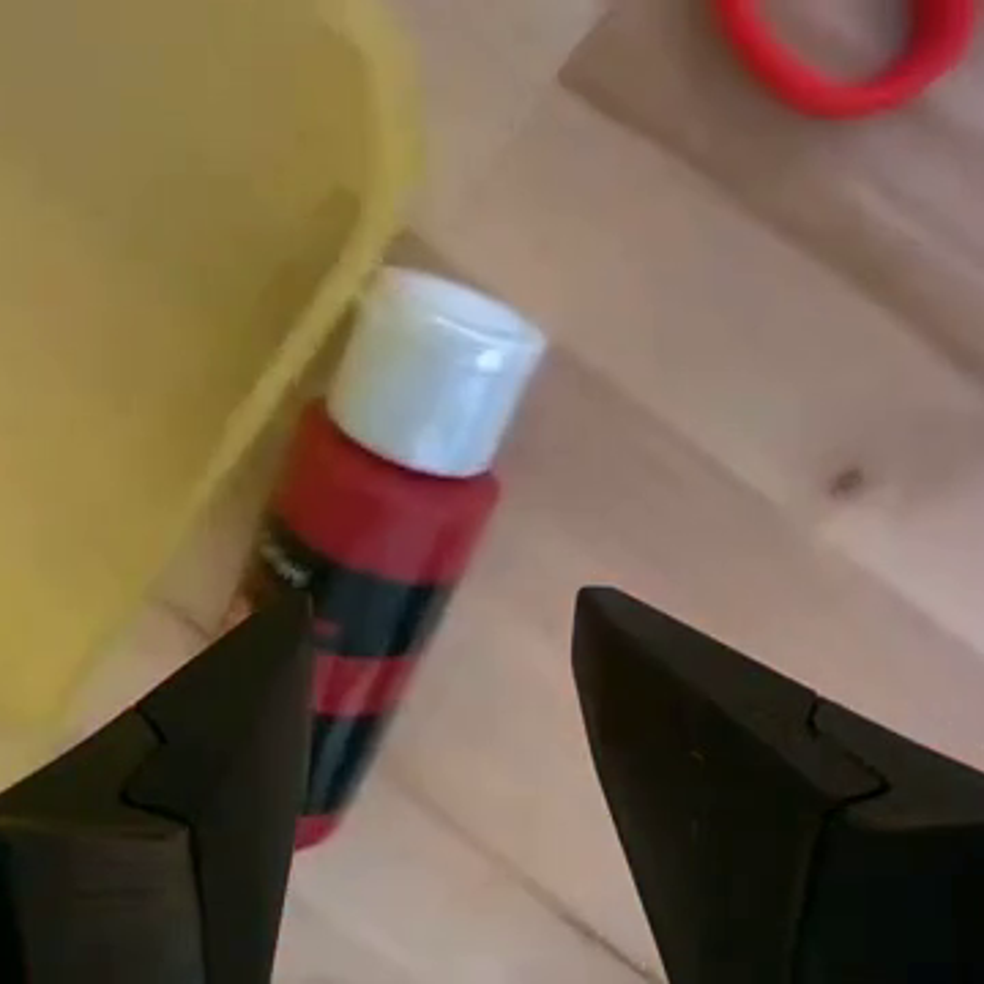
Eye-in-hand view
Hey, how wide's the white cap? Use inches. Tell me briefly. That'd be about 1.1 inches.
